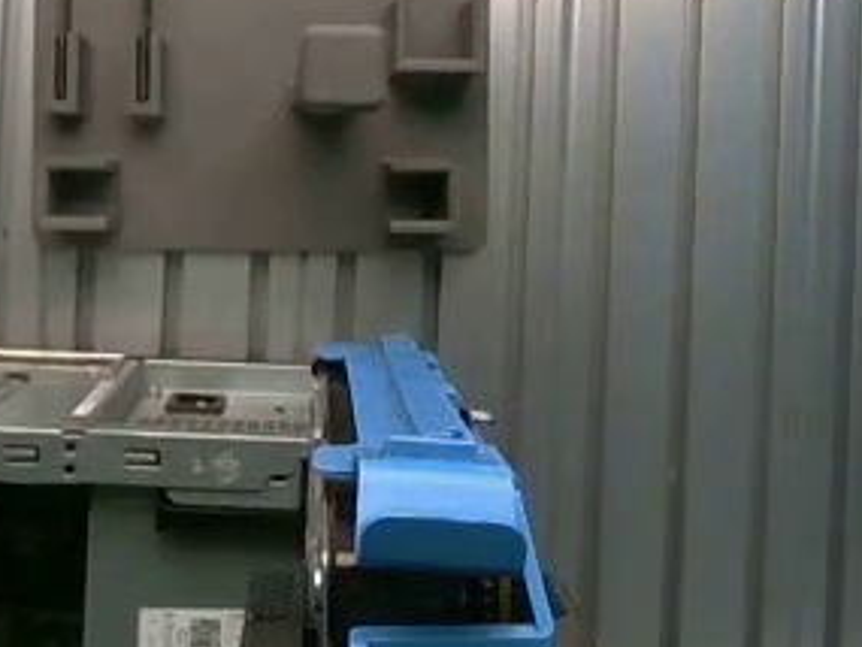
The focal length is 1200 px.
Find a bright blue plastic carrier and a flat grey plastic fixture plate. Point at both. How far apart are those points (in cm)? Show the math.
Bright blue plastic carrier: pixel (431, 636), depth ≈ 11.3 cm
Flat grey plastic fixture plate: pixel (258, 119), depth ≈ 54.6 cm
Difference across the image ≈ 8.0 cm
Depth difference = 54.6 - 11.3 = 43.3 cm
Total distance = √(difference across the image² + depth difference²) = √(8.0² + 43.3²) = 44.0 cm
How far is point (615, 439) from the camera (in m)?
0.56
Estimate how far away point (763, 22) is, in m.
0.57
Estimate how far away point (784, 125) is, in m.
0.56
